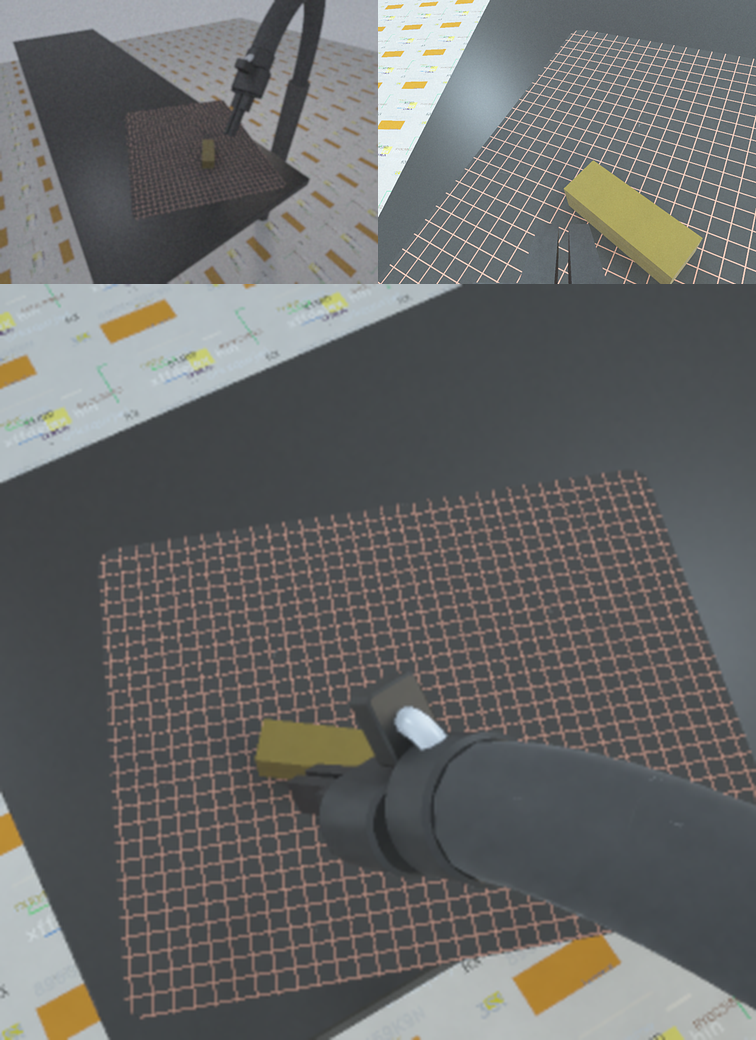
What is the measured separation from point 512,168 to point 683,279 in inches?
6.42

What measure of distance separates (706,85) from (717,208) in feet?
0.437

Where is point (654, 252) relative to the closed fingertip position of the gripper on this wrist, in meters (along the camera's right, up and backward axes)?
(0.056, -0.017, -0.039)

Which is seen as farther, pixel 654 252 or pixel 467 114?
pixel 467 114

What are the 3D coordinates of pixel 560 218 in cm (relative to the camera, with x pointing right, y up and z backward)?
(-0.5, -6.1, -24.9)

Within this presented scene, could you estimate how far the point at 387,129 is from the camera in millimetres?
1705

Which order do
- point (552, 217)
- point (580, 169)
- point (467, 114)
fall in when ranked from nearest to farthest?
point (552, 217) < point (580, 169) < point (467, 114)

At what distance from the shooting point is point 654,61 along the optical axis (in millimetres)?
345

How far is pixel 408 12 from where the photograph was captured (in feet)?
8.212

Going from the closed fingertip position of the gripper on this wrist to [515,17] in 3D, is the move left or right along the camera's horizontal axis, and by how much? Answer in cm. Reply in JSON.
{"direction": "left", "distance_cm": 7.1}

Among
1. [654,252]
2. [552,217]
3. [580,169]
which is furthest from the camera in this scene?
[580,169]

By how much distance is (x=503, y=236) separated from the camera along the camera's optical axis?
9.70 inches

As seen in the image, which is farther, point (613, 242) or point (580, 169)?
point (580, 169)

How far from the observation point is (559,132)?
0.302 meters

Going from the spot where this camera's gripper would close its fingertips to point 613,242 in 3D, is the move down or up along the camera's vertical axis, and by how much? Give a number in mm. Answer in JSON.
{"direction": "down", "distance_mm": 21}

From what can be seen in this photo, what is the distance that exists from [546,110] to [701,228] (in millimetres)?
179

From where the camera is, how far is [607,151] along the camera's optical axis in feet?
0.923

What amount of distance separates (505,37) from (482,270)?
0.297 metres

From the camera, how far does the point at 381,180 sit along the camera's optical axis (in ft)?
4.906

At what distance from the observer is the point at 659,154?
27.2cm

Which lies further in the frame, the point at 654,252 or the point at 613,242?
the point at 613,242

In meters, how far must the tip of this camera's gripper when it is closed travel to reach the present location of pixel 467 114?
0.224

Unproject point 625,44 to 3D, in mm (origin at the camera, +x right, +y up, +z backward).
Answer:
(69, 115, -370)

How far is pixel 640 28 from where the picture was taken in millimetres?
385

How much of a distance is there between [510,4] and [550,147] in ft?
0.918

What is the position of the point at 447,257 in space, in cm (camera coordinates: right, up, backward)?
(-9.3, -8.9, -24.3)

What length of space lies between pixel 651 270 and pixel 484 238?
0.418 feet
